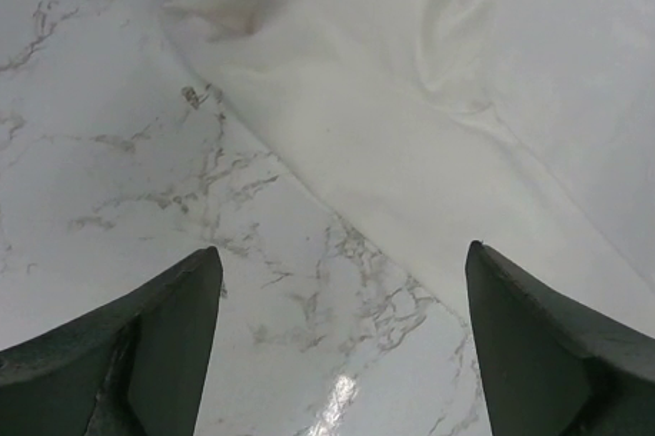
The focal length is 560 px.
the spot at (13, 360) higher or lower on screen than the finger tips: Lower
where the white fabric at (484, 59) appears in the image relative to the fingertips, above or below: Above
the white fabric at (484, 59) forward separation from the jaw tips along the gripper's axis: 19.4 centimetres
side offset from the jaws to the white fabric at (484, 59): Right 8.4 centimetres
